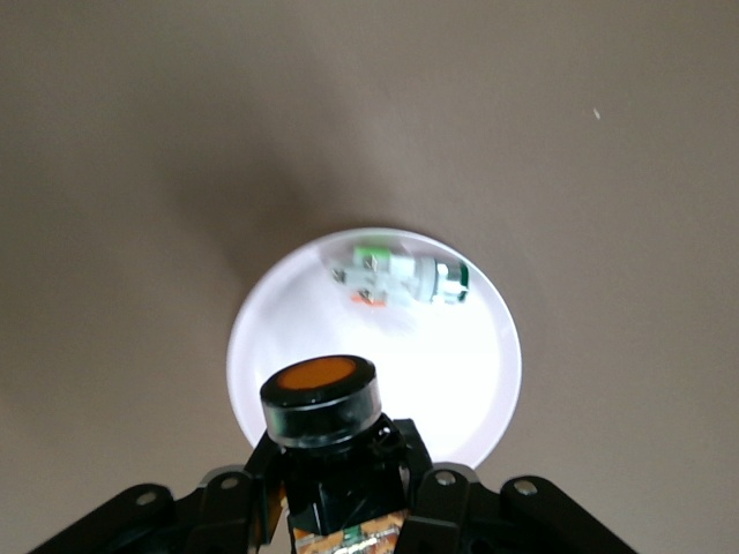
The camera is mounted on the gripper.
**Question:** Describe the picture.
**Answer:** A black gripper holds a round black part with an orange top, near a white plate with a pale part with green and orange bits on it.

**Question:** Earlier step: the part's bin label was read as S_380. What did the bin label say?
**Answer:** S_380

**Question:** If I'm looking through this camera, how far away is the switch at (320, 398) (cm)?
**Answer:** 12.2 cm

**Question:** camera to point (527, 23) distance pls
Answer in cm.
**Answer:** 26.3 cm

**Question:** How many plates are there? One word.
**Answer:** One

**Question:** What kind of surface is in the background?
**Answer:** A plain greyish-brown surface

**Question:** depth of point (352, 57)
Answer in cm.
**Answer:** 26.2 cm

**Question:** Between the switch at (320, 398) and the plate at (475, 374), how far is it (cm)?
**Answer:** 19.7 cm

